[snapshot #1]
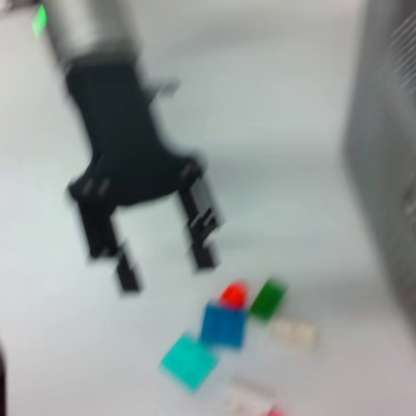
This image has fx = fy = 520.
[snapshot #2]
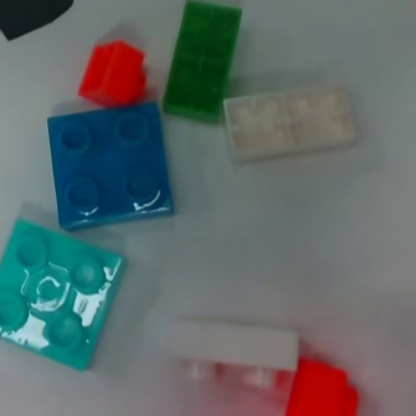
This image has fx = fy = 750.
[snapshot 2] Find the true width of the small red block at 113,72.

1.8 cm

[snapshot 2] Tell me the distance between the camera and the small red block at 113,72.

20.6 cm

